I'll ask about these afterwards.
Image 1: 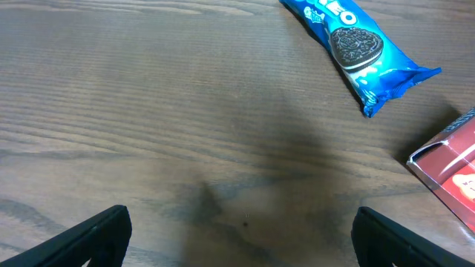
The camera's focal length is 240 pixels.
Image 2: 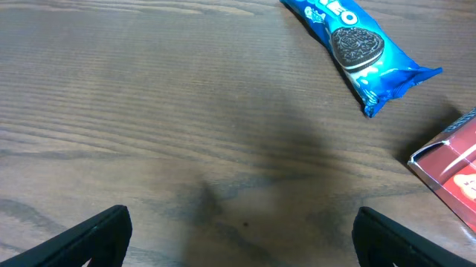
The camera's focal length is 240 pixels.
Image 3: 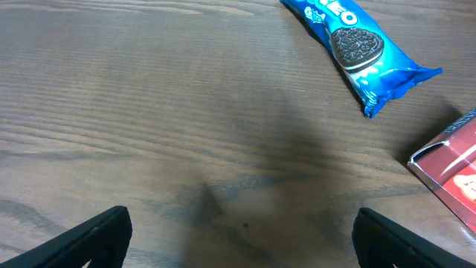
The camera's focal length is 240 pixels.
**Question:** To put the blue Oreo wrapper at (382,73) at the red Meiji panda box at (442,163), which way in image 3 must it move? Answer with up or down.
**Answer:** down

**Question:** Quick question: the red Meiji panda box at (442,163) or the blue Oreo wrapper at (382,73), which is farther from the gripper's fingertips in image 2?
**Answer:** blue Oreo wrapper

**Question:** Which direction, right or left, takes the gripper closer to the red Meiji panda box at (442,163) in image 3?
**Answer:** right

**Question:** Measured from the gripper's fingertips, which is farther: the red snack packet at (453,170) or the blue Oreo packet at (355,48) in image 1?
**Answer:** blue Oreo packet

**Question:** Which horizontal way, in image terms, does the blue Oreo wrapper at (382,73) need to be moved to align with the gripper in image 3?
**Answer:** left

